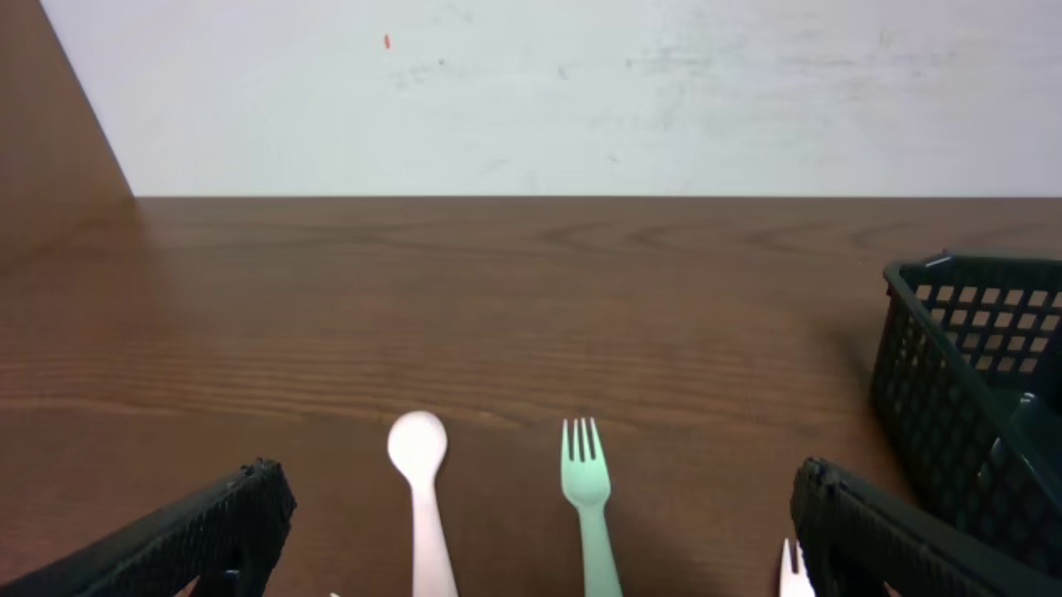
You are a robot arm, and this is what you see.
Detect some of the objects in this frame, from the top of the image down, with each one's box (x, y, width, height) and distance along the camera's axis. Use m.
1. dark green plastic basket: [871, 254, 191, 323]; 0.321 m
2. green fork: [561, 418, 61, 179]; 0.286 m

